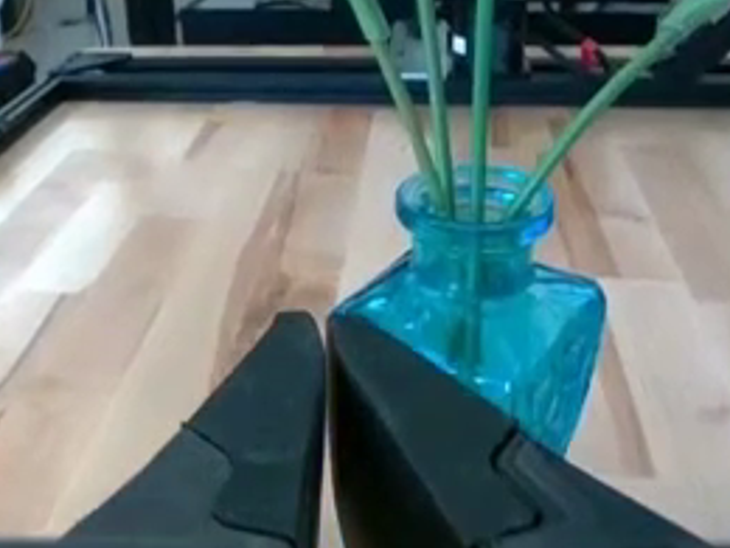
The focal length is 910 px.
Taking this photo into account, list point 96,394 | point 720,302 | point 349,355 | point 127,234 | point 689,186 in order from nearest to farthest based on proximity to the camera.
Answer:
point 349,355, point 96,394, point 720,302, point 127,234, point 689,186

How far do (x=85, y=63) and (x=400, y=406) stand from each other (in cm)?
78.4

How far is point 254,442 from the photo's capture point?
72 mm

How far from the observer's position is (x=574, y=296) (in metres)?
0.291

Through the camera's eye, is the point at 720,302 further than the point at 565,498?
Yes

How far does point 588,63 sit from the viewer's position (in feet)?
2.473

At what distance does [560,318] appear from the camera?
283 millimetres

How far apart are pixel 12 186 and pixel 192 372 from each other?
0.866 feet

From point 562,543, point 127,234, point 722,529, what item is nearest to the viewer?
point 562,543

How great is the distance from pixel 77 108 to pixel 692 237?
48.6 centimetres

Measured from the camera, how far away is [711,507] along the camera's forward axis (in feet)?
1.138

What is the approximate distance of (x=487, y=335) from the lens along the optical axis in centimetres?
27.3

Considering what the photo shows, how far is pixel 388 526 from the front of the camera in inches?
3.16

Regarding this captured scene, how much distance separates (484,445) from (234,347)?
1.189 feet

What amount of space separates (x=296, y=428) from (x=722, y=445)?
0.337 meters

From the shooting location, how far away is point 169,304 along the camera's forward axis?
461mm

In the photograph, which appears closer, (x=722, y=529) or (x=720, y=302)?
(x=722, y=529)

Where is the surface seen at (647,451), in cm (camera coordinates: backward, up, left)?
(-37.2, -6.6, -10.5)

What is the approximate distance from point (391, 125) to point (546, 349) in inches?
17.74

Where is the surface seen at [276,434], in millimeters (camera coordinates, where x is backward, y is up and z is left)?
(-74, -13, 7)

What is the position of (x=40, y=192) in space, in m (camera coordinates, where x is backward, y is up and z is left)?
(-0.583, 0.054, 0.217)

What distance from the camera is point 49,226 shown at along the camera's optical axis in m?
0.539

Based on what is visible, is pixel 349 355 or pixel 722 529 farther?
pixel 722 529
